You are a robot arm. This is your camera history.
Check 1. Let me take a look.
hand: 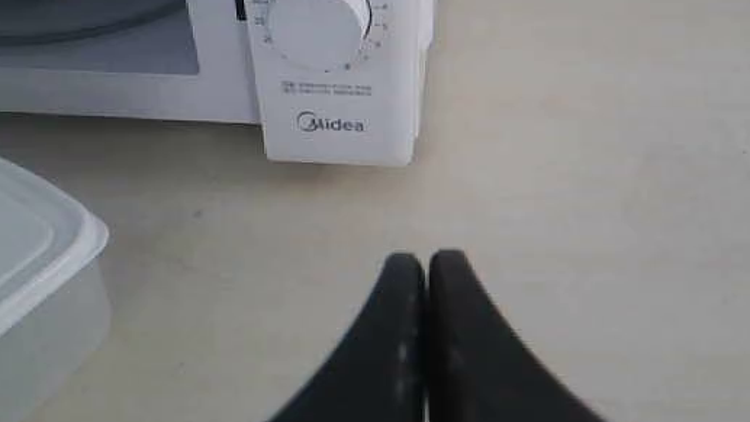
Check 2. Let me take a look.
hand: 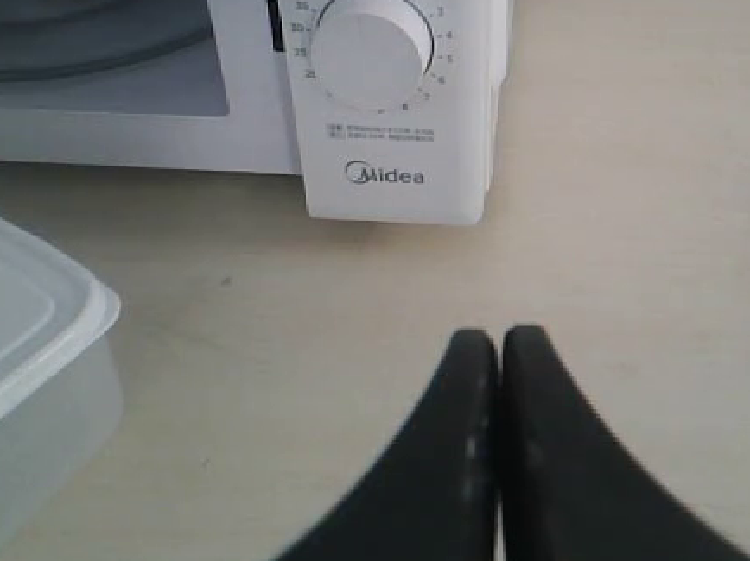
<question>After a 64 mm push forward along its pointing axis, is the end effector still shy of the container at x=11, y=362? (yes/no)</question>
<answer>yes</answer>
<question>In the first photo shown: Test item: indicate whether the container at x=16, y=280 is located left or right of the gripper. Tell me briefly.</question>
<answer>Going by the photo, left.</answer>
